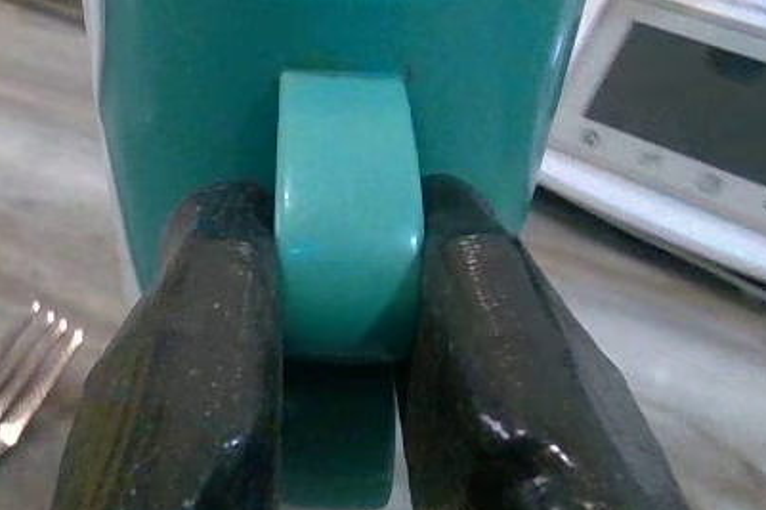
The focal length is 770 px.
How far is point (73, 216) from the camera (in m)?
0.291
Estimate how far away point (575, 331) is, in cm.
6.8
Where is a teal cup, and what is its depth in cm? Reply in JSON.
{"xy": [337, 27], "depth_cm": 9.2}
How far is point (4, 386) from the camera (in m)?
0.211
